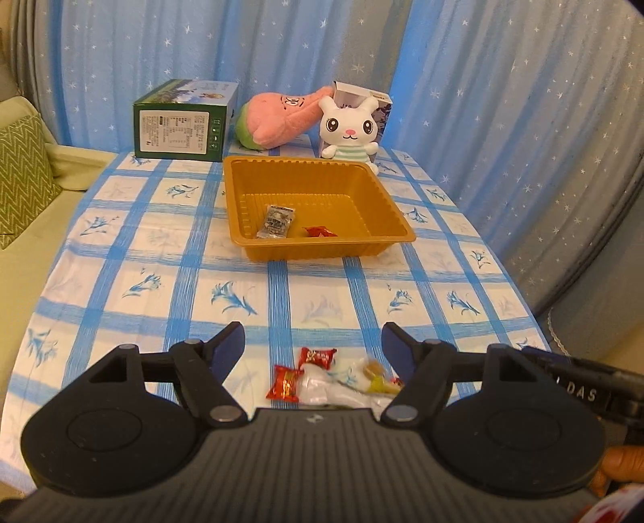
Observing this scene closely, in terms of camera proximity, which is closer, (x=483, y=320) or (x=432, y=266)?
(x=483, y=320)

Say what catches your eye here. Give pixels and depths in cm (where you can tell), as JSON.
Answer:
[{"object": "red candy", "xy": [320, 231]}, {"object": "grey snack packet", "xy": [277, 222], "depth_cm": 45.1}]

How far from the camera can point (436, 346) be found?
9.4 cm

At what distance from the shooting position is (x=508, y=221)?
1.02 metres

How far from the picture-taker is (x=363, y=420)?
58mm

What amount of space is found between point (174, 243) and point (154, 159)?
0.28 metres

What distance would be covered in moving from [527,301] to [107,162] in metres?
1.89

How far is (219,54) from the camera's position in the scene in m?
0.75

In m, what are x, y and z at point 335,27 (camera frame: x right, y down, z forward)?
(0.061, -0.641, 0.668)

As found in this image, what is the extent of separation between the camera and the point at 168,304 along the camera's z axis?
33.3 centimetres

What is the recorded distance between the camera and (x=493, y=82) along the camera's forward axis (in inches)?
26.91

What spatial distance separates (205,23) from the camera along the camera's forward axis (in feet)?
2.13

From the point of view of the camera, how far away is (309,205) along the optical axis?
537 mm

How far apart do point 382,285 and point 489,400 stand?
1.266 feet

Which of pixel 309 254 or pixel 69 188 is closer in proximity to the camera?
pixel 309 254

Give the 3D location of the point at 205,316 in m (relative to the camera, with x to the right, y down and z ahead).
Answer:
(-0.129, 0.073, 0.336)

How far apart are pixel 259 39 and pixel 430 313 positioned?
0.83 metres

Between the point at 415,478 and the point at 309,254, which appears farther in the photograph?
the point at 309,254
